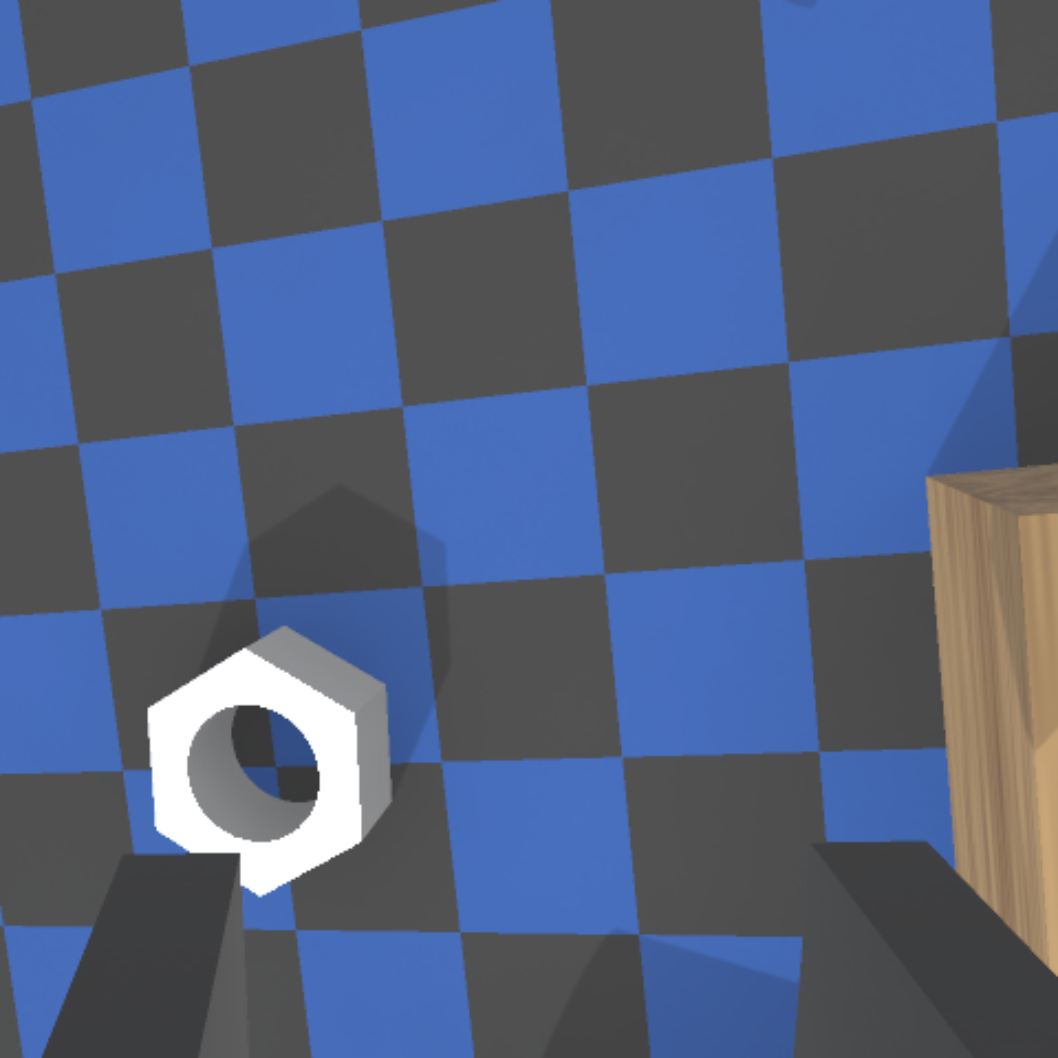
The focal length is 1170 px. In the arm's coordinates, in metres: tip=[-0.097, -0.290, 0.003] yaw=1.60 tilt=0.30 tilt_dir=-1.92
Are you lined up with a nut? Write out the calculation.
Nut: at (223, 792)
Where the gripper would land: (601, 728)
Gap right in the image: about -0.045 m
Gap up in the image: about -0.010 m
Image right, in the arm's axes = (cos(yaw), sin(yaw)) = (cos(1.60), sin(1.60)) = (-0.029, 1.000)
Image up, in the arm's axes = (-sin(yaw), cos(yaw)) = (-1.000, -0.029)
Move = gap right * image right + gap up * image up = -0.045 * (-0.029, 1.000) + (-0.010) * (-1.000, -0.029) = (0.011, -0.045) m
Target = tip + move = (-0.097, -0.290) + (0.011, -0.045) = (-0.086, -0.335) m
Distance to move = sqrt(0.011^2 + (-0.045)^2) = 0.046 m
Lined up (within 0.02 m)? 0.046 >= 0.02, so no
